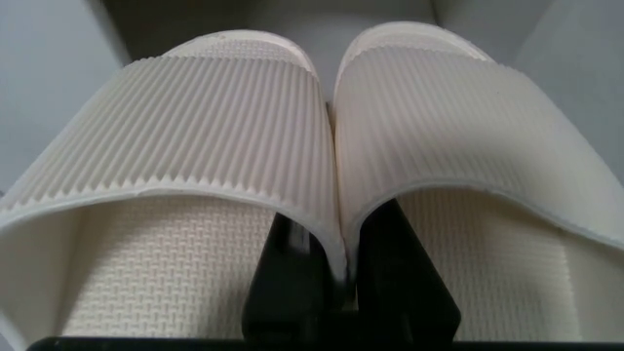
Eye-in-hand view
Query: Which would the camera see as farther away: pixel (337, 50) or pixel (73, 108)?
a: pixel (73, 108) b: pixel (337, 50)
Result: b: pixel (337, 50)
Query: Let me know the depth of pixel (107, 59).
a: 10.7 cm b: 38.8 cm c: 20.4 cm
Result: c: 20.4 cm
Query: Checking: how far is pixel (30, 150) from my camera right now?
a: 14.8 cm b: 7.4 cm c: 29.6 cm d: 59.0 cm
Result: c: 29.6 cm
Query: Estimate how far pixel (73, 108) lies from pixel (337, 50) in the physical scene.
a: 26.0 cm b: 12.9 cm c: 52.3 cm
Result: a: 26.0 cm
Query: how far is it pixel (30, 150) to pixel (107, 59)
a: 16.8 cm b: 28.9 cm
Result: a: 16.8 cm
